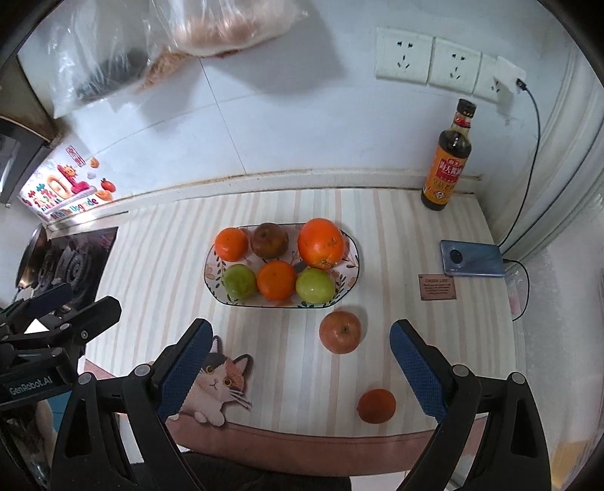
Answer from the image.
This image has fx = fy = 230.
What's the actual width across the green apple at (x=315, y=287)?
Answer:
0.058 metres
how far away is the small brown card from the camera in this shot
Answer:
0.364 metres
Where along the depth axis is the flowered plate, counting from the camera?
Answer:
0.385 metres
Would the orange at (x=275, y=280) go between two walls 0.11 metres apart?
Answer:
yes
